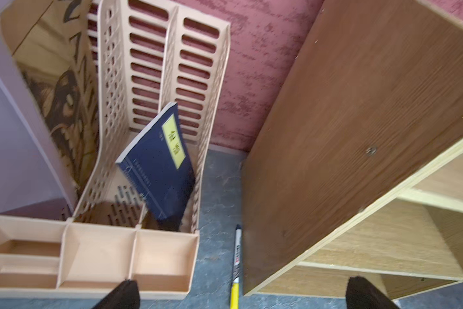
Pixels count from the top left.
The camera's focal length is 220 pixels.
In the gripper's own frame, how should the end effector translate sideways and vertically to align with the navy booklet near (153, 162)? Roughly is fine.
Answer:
5 inches left, then 2 inches down
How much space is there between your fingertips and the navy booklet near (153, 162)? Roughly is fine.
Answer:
11 inches
